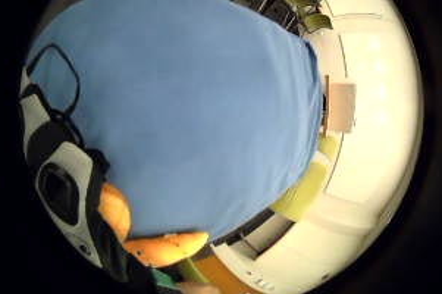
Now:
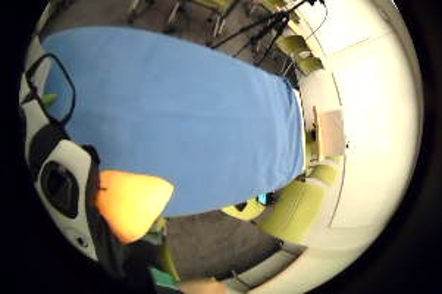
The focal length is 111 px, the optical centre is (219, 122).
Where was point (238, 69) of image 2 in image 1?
[242, 19]
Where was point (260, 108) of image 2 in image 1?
[282, 97]
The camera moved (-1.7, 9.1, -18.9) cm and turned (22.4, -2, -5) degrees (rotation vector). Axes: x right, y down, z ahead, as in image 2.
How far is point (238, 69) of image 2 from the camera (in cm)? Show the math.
Same point in image 1: (242, 19)
Lens distortion: too large to triangulate
Estimated depth ≈ 35.3 cm
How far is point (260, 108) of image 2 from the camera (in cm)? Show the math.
Same point in image 1: (282, 97)
Lens distortion: too large to triangulate
Estimated depth ≈ 38.1 cm
